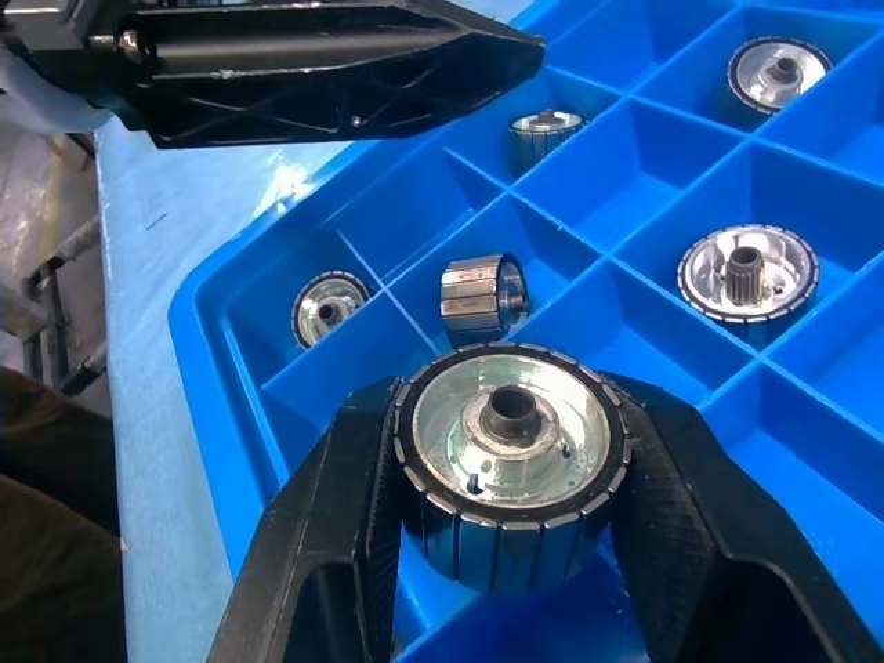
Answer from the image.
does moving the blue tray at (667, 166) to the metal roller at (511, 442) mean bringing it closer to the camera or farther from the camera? closer
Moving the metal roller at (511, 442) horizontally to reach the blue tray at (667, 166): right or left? right
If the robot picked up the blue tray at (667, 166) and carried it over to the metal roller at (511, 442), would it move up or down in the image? down
